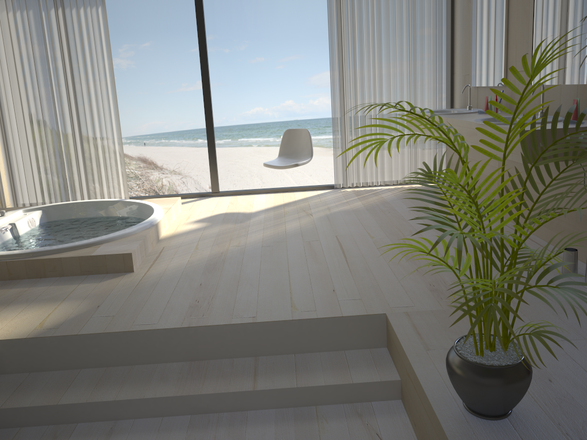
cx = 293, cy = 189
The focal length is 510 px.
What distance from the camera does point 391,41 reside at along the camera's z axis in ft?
16.2

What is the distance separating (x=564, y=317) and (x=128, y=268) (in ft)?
7.81

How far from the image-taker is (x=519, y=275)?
1352mm

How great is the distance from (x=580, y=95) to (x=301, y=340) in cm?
218

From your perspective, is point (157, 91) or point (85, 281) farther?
point (157, 91)

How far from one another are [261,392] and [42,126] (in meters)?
3.97

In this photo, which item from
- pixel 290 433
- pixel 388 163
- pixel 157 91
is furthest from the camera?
pixel 157 91

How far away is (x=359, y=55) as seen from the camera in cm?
497

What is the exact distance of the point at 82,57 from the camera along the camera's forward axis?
4883mm

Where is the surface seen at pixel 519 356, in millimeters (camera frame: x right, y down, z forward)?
(660, 487, 1484)

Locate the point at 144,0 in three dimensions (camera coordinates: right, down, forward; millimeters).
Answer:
(-4131, -5244, 14093)

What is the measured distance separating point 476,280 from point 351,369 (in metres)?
1.00

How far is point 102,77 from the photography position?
4.90m

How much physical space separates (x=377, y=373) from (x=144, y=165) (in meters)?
13.5

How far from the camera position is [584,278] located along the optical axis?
2.64 meters

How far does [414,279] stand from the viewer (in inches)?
108

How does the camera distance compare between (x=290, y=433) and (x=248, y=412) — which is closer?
(x=290, y=433)

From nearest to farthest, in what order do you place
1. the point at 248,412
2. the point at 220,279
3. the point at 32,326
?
the point at 248,412 < the point at 32,326 < the point at 220,279

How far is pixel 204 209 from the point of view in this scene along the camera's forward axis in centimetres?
469

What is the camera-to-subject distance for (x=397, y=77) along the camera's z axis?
5.04 m

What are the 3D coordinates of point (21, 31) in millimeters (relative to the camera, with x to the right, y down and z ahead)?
(-2575, -1500, 4803)

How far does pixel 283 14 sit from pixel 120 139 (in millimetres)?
10838
